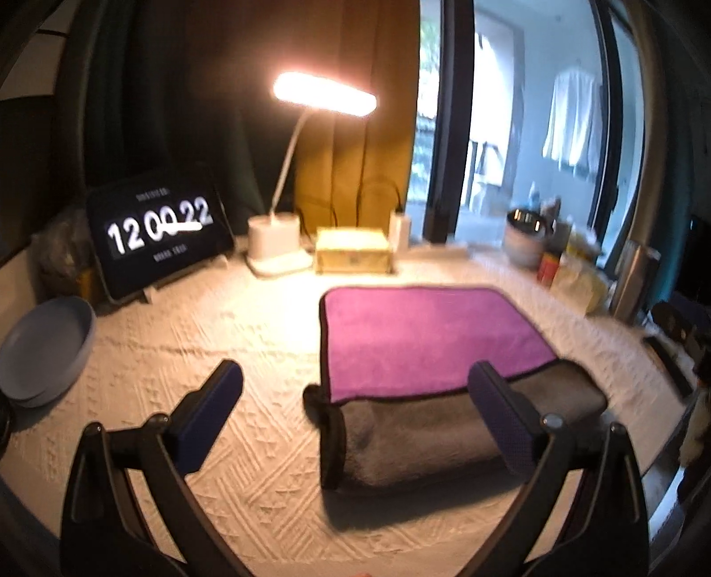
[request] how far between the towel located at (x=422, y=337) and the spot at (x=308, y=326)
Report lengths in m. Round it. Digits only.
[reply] 0.14
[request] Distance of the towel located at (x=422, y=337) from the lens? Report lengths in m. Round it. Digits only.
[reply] 0.31
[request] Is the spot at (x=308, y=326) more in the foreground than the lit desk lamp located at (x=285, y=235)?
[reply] yep
